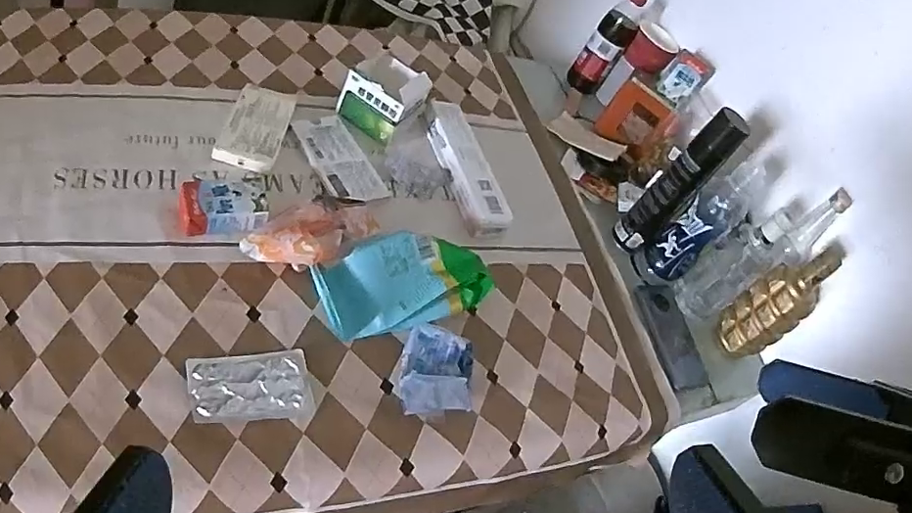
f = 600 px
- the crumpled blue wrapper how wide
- 79 mm
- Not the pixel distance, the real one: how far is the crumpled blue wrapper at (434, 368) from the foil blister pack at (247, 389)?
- 184 mm
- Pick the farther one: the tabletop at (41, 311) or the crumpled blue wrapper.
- The crumpled blue wrapper
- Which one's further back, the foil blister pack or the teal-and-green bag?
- The teal-and-green bag
